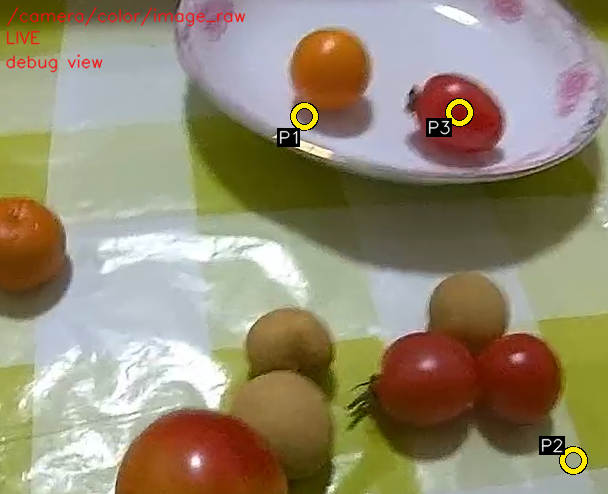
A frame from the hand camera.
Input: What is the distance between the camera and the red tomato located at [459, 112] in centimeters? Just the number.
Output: 25.6
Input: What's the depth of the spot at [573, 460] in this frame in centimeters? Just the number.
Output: 19.8
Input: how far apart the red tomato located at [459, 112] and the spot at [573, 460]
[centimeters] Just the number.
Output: 13.0
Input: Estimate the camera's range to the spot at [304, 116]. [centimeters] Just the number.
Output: 27.6
